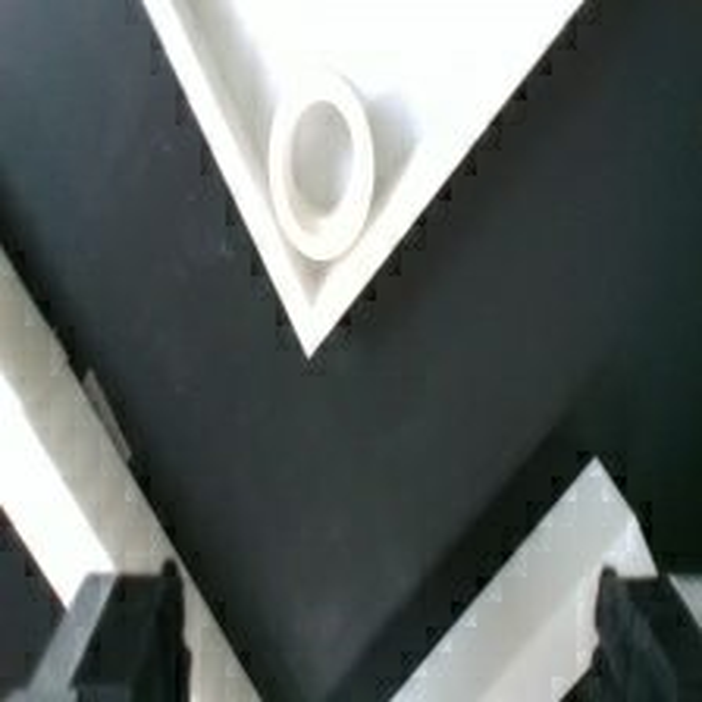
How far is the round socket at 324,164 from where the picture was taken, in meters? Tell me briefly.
Relative to the camera, the round socket at 324,164 sits at a depth of 0.197 m.
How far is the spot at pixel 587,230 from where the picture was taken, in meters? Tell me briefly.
Relative to the camera, the spot at pixel 587,230 sits at a depth of 0.204 m.
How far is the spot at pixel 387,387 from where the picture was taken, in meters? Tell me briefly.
Relative to the camera, the spot at pixel 387,387 sits at a depth of 0.212 m.
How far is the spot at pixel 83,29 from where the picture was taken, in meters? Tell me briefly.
Relative to the camera, the spot at pixel 83,29 sits at a depth of 0.186 m.
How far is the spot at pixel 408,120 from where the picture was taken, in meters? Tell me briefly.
Relative to the camera, the spot at pixel 408,120 sits at a depth of 0.194 m.
